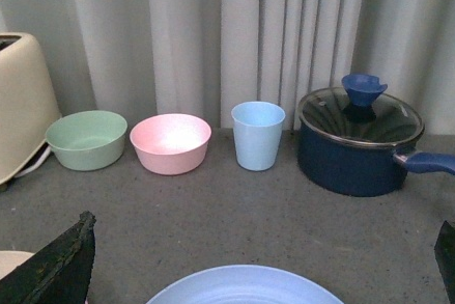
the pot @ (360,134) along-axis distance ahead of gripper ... 14.8 in
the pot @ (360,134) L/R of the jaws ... right
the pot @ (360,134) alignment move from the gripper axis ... 6.1 in right; 7.2 in down
